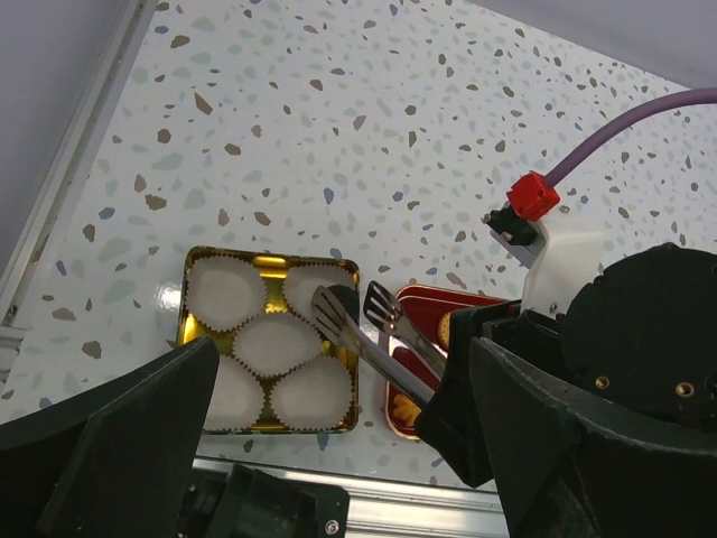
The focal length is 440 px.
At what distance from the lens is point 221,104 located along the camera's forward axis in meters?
0.519

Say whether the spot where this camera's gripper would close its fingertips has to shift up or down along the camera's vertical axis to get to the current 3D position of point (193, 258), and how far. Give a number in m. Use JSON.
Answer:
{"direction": "up", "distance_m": 0.038}

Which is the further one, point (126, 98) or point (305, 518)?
point (126, 98)

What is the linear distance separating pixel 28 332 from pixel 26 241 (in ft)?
0.321

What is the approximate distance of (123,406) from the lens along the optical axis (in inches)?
3.46

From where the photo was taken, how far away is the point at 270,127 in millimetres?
529

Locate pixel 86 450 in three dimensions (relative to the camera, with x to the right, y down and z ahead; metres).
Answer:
(-0.049, 0.031, 0.076)

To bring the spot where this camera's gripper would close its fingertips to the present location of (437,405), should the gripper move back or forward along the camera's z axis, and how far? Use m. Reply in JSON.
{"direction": "forward", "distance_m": 0.135}

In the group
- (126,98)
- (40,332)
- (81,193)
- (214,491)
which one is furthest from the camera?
(126,98)

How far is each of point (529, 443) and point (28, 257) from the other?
50.3cm

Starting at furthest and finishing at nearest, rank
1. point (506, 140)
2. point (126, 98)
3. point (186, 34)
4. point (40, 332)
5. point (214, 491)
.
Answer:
point (506, 140), point (186, 34), point (126, 98), point (40, 332), point (214, 491)

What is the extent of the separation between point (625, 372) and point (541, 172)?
558 mm

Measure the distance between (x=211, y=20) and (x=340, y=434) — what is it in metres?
0.524

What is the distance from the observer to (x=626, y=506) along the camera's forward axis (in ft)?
0.206

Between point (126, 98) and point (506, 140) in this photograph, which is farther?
point (506, 140)

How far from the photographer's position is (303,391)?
427 millimetres

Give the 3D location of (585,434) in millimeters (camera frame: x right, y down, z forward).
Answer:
(38, 28, 75)

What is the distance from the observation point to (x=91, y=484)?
77mm

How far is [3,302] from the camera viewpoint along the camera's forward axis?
0.411 meters

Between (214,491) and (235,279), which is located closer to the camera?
(214,491)

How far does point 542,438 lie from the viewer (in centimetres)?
9.0

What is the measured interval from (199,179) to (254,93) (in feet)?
0.447

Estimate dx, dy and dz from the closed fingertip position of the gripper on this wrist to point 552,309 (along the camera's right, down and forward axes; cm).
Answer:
(11.0, -0.4, 8.9)

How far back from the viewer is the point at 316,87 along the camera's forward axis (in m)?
0.564

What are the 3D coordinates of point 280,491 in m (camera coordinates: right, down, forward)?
(-0.060, 0.155, 0.308)

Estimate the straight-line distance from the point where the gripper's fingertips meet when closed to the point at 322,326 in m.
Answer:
0.302

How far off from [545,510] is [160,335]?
0.419 metres
